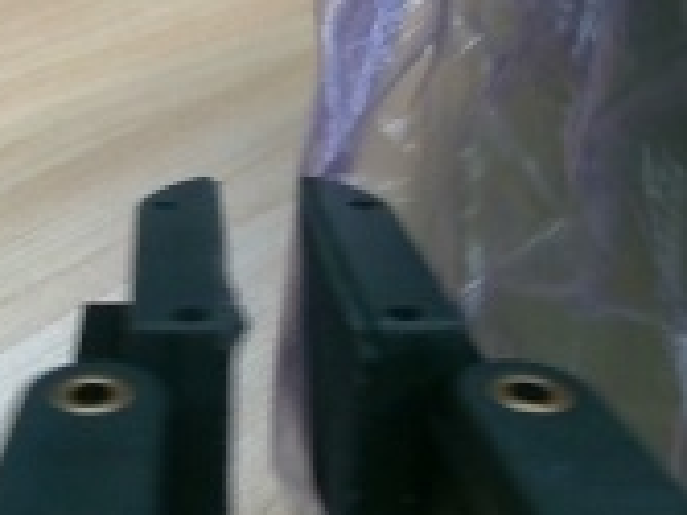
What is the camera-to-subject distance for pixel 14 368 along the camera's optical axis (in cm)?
21.2

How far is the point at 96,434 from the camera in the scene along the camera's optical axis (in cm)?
6.6

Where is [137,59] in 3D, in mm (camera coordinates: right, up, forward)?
(-69, 67, 294)

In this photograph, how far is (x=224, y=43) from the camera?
1.020 feet

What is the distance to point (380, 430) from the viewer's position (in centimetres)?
8.4

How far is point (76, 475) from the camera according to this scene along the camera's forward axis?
62 millimetres

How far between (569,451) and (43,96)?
0.239 m

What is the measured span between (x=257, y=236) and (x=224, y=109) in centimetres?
5.4

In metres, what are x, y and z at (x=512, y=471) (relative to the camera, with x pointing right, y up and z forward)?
(0.012, -0.016, 0.069)

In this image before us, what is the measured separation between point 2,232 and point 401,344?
0.183 m

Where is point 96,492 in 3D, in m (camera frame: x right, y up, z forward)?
(-0.017, -0.017, 0.061)

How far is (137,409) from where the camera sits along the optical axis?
0.069m

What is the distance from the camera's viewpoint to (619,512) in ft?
0.213

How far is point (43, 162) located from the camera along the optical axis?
0.838 feet

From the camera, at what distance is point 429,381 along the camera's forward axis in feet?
0.275
